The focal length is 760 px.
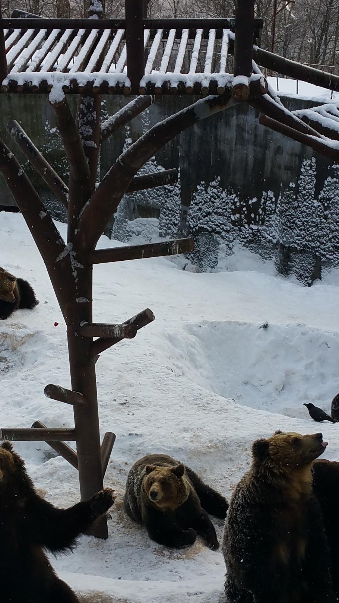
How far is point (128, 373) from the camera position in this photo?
30.5 ft

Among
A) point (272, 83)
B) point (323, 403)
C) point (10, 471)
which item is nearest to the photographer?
point (10, 471)

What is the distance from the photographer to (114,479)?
7.21m

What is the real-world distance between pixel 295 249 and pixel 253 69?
1067 centimetres

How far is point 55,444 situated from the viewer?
6.03 metres

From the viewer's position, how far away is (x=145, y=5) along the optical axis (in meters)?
4.96

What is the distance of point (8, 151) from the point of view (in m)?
5.59

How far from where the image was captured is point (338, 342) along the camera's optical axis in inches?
434

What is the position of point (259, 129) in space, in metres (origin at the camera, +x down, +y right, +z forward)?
(-3.32, 1.75, 15.11)

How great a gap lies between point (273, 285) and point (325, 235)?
143 cm

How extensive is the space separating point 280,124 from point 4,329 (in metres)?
6.08

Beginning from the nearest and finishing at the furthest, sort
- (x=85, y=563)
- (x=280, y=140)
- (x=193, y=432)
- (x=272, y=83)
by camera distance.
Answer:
(x=85, y=563) → (x=193, y=432) → (x=280, y=140) → (x=272, y=83)

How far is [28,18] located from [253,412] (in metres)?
4.96

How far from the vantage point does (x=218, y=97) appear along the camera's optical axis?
476 centimetres

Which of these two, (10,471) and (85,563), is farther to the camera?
(85,563)

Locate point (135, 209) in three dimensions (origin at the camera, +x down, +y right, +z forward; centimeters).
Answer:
(-199, -74, 1666)

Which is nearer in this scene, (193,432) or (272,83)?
(193,432)

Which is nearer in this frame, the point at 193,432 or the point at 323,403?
the point at 193,432

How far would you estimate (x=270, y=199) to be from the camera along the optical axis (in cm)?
1524

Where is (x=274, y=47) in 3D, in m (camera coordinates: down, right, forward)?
(-7.67, 3.18, 23.71)

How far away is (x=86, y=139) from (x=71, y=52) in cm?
101

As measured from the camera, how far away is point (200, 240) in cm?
1603

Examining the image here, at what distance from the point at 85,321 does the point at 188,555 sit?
2.10 meters
